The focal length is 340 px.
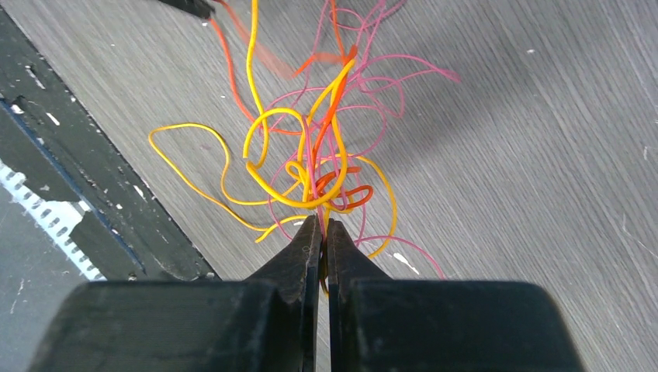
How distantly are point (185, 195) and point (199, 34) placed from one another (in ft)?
0.416

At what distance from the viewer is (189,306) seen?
0.033 m

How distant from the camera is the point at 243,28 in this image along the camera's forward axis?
227 millimetres

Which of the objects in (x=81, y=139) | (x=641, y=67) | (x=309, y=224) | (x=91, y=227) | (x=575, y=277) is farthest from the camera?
(x=91, y=227)

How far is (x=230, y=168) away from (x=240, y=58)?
83 millimetres

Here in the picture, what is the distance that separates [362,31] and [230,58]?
94mm

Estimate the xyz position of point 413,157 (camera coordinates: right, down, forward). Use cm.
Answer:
(5.7, -2.1, 23.4)

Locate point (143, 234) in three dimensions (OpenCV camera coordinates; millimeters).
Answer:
(-169, 43, 301)

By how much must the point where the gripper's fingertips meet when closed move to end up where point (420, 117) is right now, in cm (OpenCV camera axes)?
(6.3, -6.4, 7.5)

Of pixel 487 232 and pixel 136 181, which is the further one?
pixel 136 181

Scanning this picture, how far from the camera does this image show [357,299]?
0.114 feet

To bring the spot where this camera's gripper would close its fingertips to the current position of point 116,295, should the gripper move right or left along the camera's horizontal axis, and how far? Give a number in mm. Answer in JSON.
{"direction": "left", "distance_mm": 18}

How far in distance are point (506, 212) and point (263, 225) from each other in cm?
18.3

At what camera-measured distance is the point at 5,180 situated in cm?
30.8

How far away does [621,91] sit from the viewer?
0.198 m

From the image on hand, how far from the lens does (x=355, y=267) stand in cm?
8.9

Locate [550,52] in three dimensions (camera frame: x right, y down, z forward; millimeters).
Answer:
(131, -81, 198)

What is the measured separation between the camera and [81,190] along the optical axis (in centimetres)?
29.7

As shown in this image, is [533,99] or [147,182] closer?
[533,99]

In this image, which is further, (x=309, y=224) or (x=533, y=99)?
(x=533, y=99)

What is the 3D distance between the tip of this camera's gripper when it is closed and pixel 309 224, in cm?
1.8

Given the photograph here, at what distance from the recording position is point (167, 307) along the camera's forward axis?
33mm

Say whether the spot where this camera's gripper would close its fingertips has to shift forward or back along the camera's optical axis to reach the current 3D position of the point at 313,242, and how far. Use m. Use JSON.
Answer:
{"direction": "back", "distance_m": 0.039}

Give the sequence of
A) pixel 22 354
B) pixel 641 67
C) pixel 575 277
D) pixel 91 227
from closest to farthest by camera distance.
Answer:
pixel 641 67 → pixel 575 277 → pixel 91 227 → pixel 22 354

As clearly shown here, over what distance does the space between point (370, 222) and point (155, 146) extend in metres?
0.182

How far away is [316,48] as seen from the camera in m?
0.223

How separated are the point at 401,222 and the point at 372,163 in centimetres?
5.0
